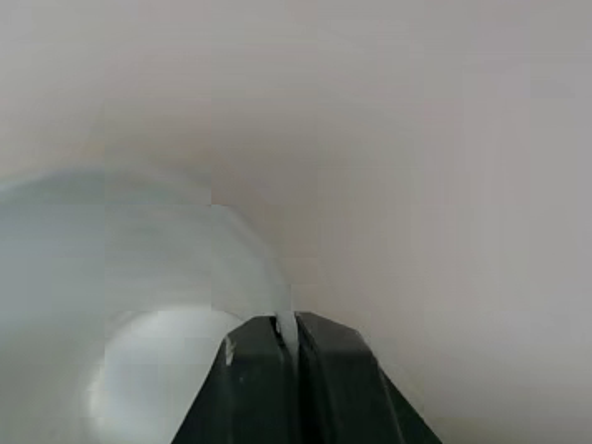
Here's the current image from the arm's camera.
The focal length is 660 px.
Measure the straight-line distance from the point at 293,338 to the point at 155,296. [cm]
6.2 centimeters
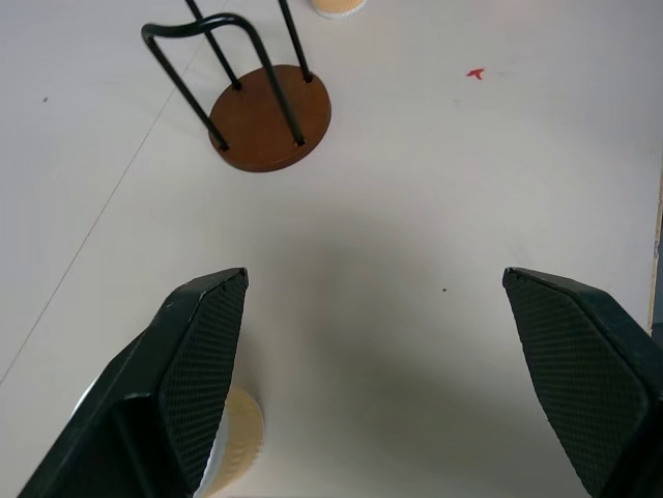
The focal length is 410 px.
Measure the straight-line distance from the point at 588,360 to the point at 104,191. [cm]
39.3 centimeters
